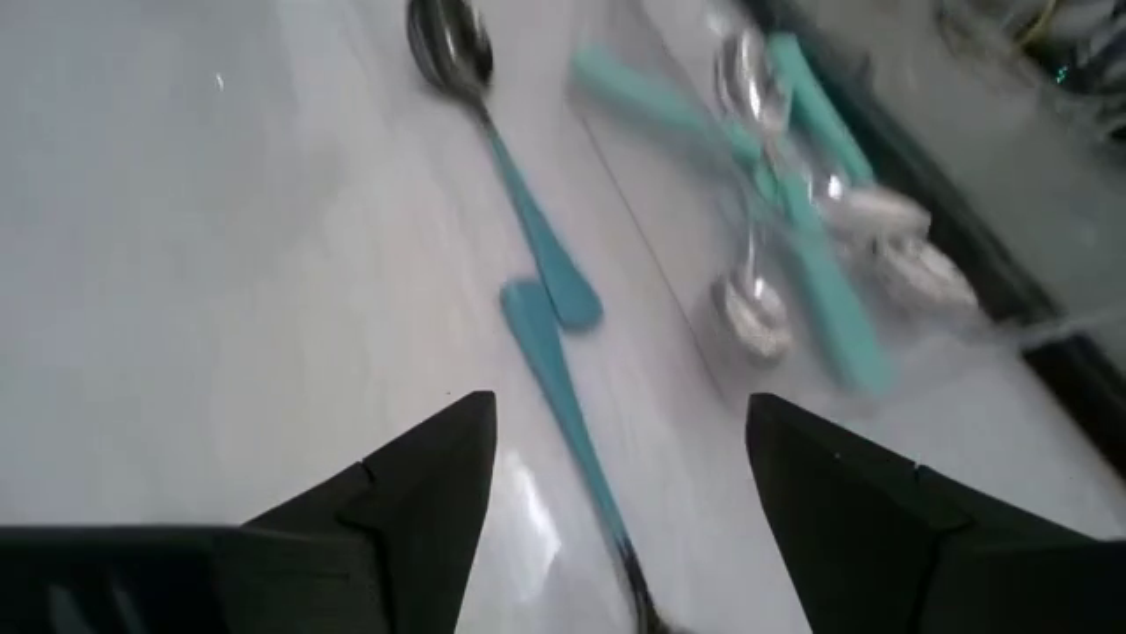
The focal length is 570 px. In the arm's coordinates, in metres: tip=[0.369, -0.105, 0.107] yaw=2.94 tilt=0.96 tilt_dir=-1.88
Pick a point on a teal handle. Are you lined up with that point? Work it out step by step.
Teal handle: pixel (525, 305)
Spot straight below the gripper: (547, 545)
Gap right in the picture: about -0.013 m
Gap up in the picture: about 0.095 m
Picture right, in the arm's axes = (cos(yaw), sin(yaw)) = (cos(2.94), sin(2.94)) = (-0.980, 0.200)
Picture up, in the arm's axes = (-sin(yaw), cos(yaw)) = (-0.200, -0.980)
Move = gap right * picture right + gap up * picture up = -0.013 * (-0.980, 0.200) + 0.095 * (-0.200, -0.980) = (-0.006, -0.096) m
New position = tip + move = (0.369, -0.105) + (-0.006, -0.096) = (0.363, -0.201) m
Length of the move = sqrt((-0.006)^2 + (-0.096)^2) = 0.096 m
Lined up (within 0.02 m)? 0.096 >= 0.02, so no
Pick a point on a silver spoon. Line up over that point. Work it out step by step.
Silver spoon: pixel (451, 50)
Spot straight below the gripper: (547, 545)
Gap right in the picture: about -0.061 m
Gap up in the picture: about 0.226 m
Picture right, in the arm's axes = (cos(yaw), sin(yaw)) = (cos(2.94), sin(2.94)) = (-0.980, 0.200)
Picture up, in the arm's axes = (-sin(yaw), cos(yaw)) = (-0.200, -0.980)
Move = gap right * picture right + gap up * picture up = -0.061 * (-0.980, 0.200) + 0.226 * (-0.200, -0.980) = (0.015, -0.234) m
New position = tip + move = (0.369, -0.105) + (0.015, -0.234) = (0.384, -0.339) m
Length of the move = sqrt(0.015^2 + (-0.234)^2) = 0.234 m
Lined up to begin with (within 0.02 m)? 0.234 >= 0.02, so no
